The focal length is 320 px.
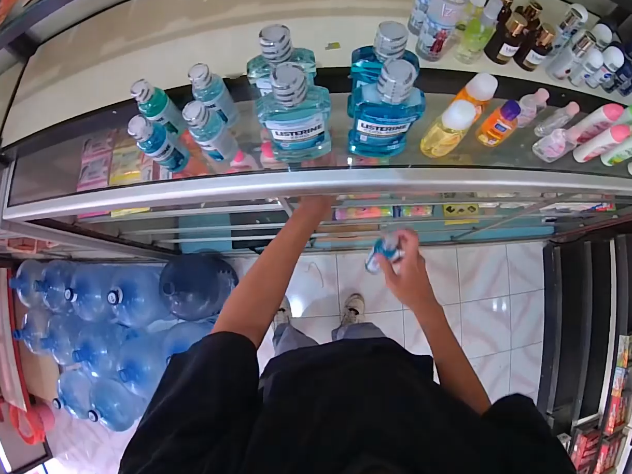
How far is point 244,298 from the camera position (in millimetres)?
409

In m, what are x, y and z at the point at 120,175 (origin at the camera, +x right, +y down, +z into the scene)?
(-0.471, -0.145, 0.650)

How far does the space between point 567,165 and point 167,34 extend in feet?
2.285

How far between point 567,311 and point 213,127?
162.4 centimetres

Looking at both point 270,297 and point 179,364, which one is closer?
point 179,364

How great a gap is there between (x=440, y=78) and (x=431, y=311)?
380 mm

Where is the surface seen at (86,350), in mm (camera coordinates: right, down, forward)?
(-972, 476, 1019)

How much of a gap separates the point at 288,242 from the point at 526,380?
1600mm

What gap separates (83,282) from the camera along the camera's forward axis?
1154 mm

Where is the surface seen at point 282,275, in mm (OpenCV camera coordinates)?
(-48, 54, 442)

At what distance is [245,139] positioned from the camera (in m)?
0.623

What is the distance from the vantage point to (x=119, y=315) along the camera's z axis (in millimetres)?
1087

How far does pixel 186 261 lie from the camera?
3.723 ft

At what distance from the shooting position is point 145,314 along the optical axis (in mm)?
1099

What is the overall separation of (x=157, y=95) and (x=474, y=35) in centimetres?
42.0

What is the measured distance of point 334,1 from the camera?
1.279ft

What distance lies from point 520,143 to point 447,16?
281mm

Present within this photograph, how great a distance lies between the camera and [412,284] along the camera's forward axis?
1.644 feet

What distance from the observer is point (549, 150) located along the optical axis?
0.371 meters
